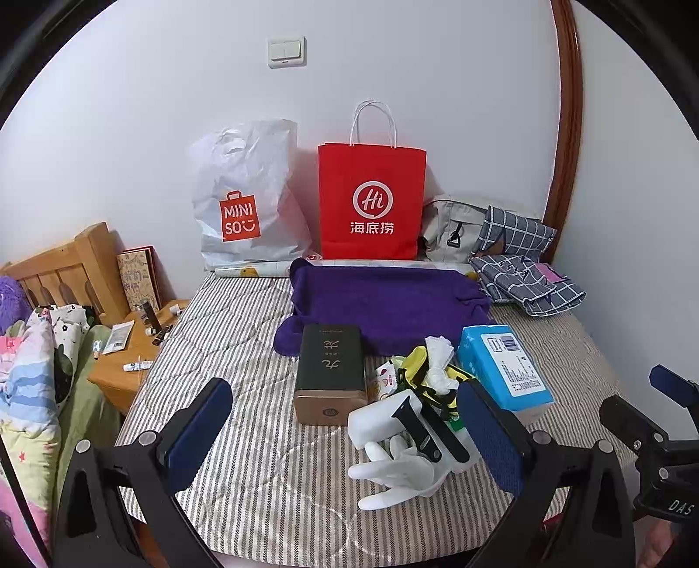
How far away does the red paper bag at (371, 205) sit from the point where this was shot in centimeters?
55.0
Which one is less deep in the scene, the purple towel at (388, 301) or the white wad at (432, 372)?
white wad
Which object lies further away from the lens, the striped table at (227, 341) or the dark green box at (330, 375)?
striped table
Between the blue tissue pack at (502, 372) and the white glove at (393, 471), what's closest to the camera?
white glove
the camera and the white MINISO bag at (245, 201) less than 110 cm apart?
yes
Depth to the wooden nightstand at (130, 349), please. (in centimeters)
59.1
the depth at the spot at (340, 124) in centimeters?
53.4
